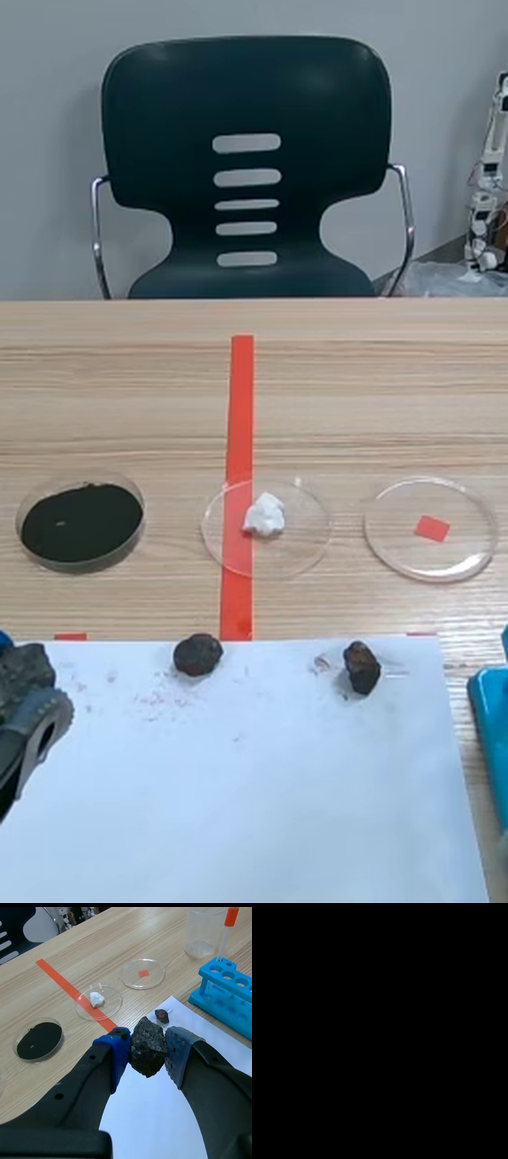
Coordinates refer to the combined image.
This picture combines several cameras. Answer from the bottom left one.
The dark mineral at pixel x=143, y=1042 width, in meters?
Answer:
0.023 m.
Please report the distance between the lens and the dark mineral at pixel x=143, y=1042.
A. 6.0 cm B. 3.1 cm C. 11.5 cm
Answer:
C.
